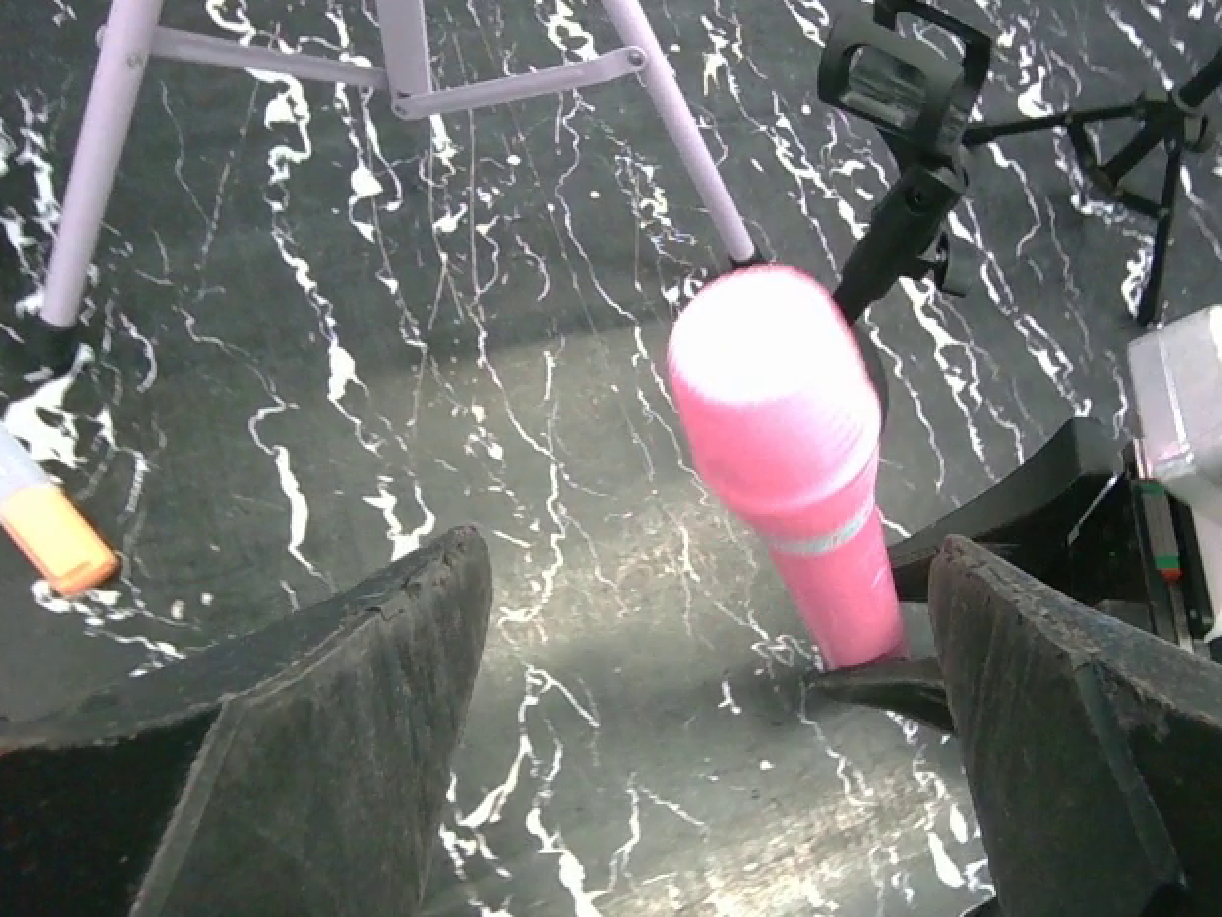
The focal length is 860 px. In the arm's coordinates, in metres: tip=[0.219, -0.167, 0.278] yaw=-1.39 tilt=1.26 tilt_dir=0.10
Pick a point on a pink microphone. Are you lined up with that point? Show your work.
Pink microphone: at (774, 475)
Spot straight below the gripper: (573, 693)
Error right in the picture ≈ 0.021 m
Error up in the picture ≈ 0.025 m
Picture right, in the arm's axes = (cos(yaw), sin(yaw)) = (cos(-1.39), sin(-1.39)) = (0.180, -0.984)
Picture up, in the arm's axes = (-sin(yaw), cos(yaw)) = (0.984, 0.180)
Move = error right × picture right + error up × picture up = 0.021 × (0.180, -0.984) + 0.025 × (0.984, 0.180) = (0.028, -0.016) m
Goal = tip + move = (0.219, -0.167) + (0.028, -0.016) = (0.247, -0.183) m
Distance to move = √(0.028² + (-0.016)²) = 0.032 m
Lined up (within 0.02 m)? 0.032 ≥ 0.02, so no
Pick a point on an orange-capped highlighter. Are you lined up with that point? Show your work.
Orange-capped highlighter: at (32, 509)
Spot straight below the gripper: (573, 693)
Error right in the picture ≈ -0.229 m
Error up in the picture ≈ 0.064 m
Picture right, in the arm's axes = (cos(yaw), sin(yaw)) = (cos(-1.39), sin(-1.39)) = (0.180, -0.984)
Picture up, in the arm's axes = (-sin(yaw), cos(yaw)) = (0.984, 0.180)
Move = error right × picture right + error up × picture up = -0.229 × (0.180, -0.984) + 0.064 × (0.984, 0.180) = (0.022, 0.237) m
Goal = tip + move = (0.219, -0.167) + (0.022, 0.237) = (0.241, 0.070) m
Distance to move = √(0.022² + 0.237²) = 0.238 m
Lined up (within 0.02 m)? 0.238 ≥ 0.02, so no
